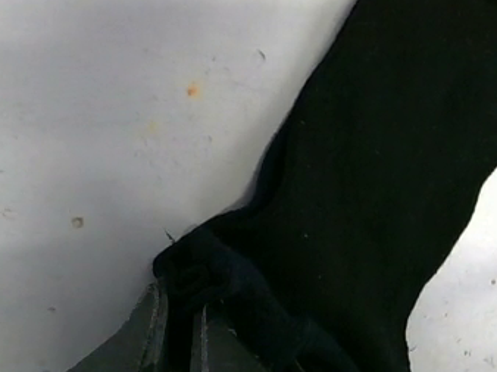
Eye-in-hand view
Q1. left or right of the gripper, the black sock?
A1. right

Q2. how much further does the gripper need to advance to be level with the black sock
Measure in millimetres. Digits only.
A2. 89

